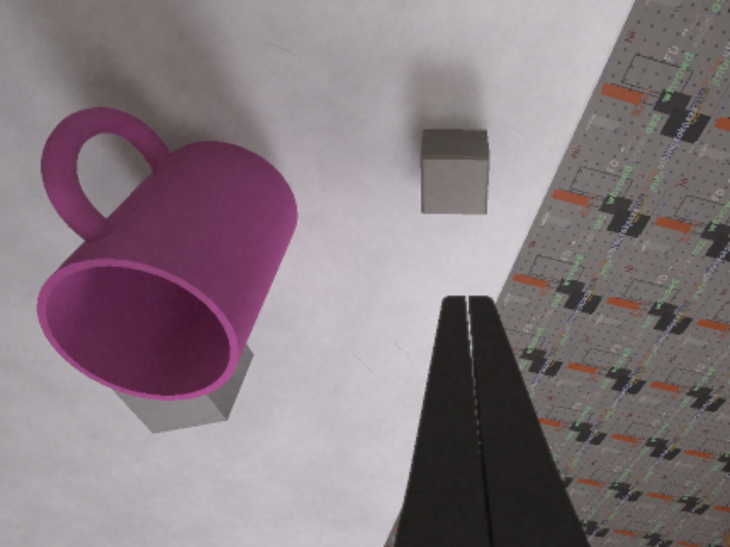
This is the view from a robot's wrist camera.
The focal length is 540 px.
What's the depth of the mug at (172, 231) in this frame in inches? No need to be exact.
Somewhere near 8 inches.
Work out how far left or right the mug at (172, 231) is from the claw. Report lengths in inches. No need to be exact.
About 4 inches left, I think.
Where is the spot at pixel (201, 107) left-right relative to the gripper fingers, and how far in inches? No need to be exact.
Estimate: 4 inches left.
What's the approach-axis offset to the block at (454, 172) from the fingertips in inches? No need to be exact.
Close to 3 inches.
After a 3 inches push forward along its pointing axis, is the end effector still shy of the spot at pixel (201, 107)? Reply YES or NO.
YES.
